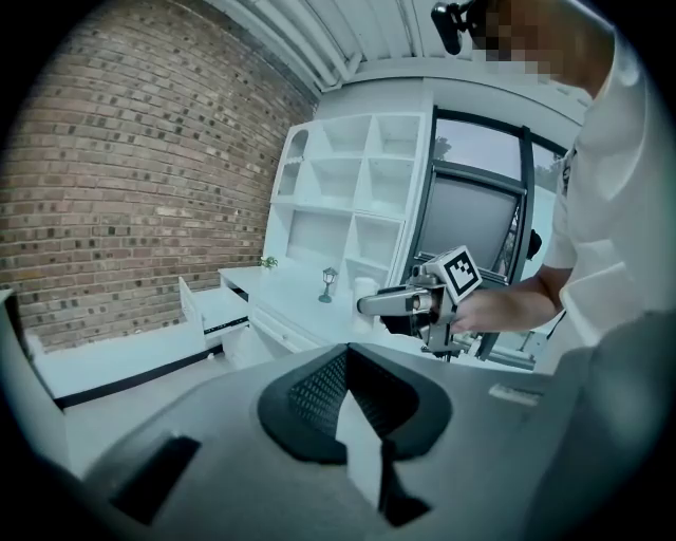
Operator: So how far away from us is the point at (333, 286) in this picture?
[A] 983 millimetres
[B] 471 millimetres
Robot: A
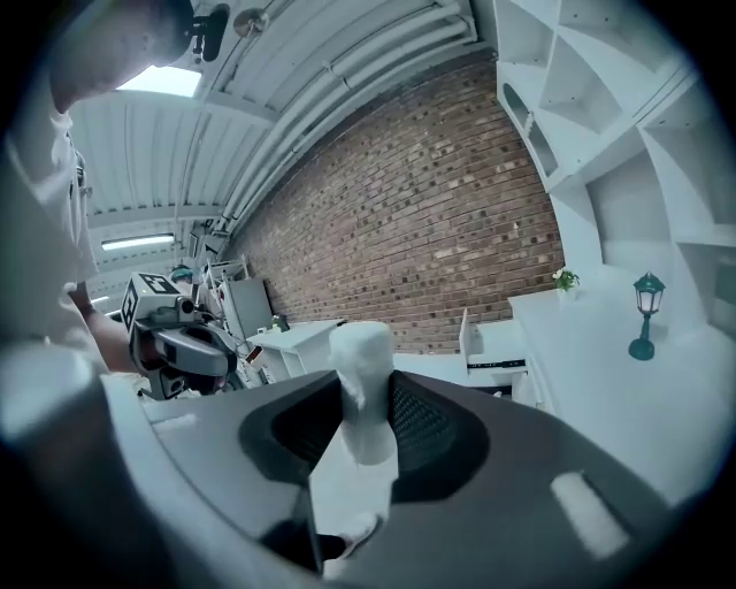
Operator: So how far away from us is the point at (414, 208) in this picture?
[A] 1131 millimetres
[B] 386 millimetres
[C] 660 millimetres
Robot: A
